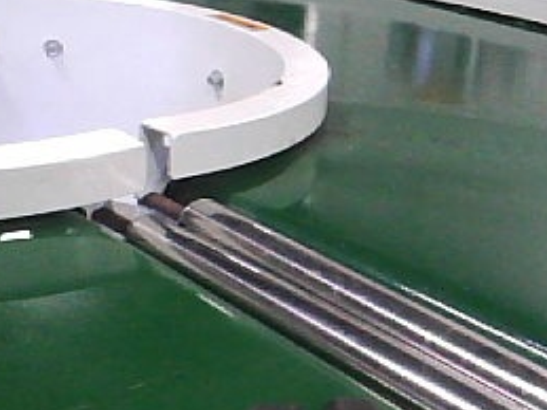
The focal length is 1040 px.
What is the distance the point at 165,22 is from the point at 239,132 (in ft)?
1.336

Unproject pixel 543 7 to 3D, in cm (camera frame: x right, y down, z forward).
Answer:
(36.4, -26.6, 140.4)

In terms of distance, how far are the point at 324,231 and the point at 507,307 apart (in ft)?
0.458

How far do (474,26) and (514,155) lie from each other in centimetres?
55.0

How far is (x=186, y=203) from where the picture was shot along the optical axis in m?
0.702

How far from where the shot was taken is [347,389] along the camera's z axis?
1.546ft

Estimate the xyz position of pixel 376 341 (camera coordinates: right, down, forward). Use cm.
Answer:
(5.2, 6.9, 52.8)

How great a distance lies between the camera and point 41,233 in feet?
2.034

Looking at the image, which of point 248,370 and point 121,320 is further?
point 121,320

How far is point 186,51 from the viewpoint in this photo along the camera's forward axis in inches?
42.81

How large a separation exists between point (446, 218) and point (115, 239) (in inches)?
8.85

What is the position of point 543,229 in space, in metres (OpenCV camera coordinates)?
(0.180, 0.016, 0.693)

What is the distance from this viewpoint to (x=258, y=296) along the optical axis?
0.568 meters

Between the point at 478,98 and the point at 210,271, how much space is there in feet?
1.621

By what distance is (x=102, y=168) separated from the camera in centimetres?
64.7

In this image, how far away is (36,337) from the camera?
50.4 centimetres

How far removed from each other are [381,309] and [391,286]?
38 mm

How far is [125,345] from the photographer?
1.642 feet

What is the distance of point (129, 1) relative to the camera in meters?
1.126
